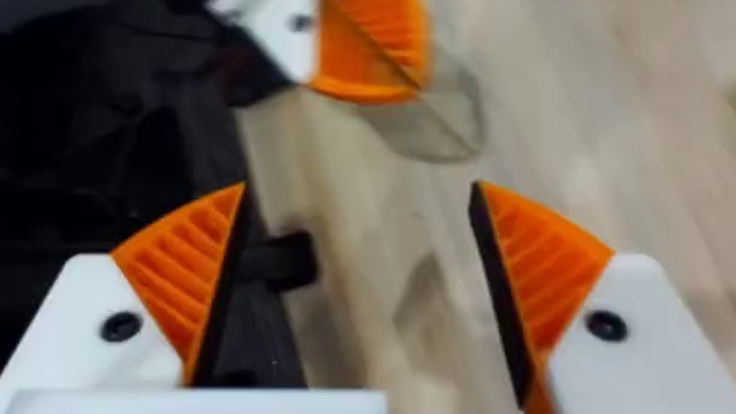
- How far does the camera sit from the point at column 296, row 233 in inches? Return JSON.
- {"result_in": 18.7}
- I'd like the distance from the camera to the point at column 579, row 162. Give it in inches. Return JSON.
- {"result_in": 16.0}
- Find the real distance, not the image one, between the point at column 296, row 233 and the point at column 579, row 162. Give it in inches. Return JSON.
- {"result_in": 9.2}
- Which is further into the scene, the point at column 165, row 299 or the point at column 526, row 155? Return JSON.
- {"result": "point at column 526, row 155"}
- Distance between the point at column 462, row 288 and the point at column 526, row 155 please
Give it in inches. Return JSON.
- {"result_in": 4.4}
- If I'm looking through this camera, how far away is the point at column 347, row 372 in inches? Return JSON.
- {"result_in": 17.7}
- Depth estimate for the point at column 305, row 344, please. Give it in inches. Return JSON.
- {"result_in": 18.3}
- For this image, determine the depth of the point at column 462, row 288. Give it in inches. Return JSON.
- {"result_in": 16.8}
